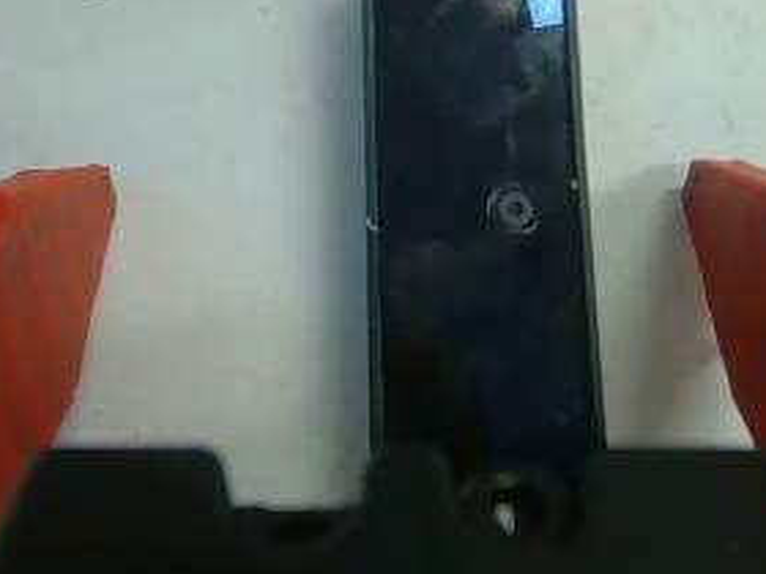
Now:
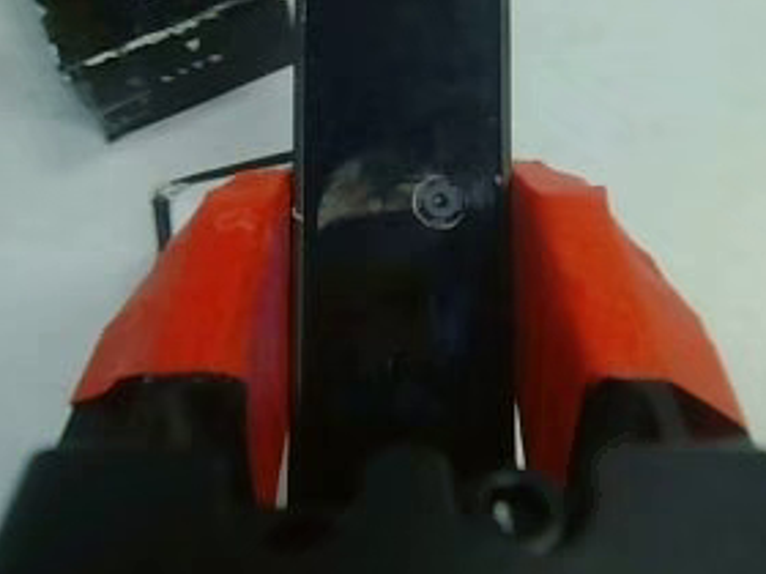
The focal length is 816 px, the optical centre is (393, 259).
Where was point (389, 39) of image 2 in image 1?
moved
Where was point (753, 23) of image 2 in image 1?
out of view
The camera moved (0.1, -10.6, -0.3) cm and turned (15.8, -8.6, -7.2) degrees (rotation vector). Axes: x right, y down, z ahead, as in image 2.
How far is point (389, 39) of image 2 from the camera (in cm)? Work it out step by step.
Match in image 1: it moved, so can't triangulate
Estimated depth ≈ 11.2 cm
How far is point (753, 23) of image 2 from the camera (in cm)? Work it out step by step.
Match in image 1: out of view, so can't triangulate
Estimated depth ≈ 20.1 cm
